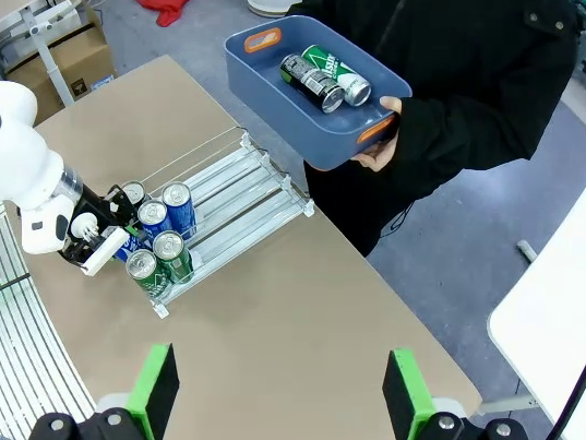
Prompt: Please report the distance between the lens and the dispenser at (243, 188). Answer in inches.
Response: approx. 33.0 in

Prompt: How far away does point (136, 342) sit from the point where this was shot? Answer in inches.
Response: approx. 26.4 in

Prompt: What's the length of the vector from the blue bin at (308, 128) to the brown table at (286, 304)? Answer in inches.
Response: approx. 13.5 in

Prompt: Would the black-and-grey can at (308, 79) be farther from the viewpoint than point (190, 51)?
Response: no

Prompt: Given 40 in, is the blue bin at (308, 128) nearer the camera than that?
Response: yes

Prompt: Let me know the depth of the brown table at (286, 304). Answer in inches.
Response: approx. 28.7 in

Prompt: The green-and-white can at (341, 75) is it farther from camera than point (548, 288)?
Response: no

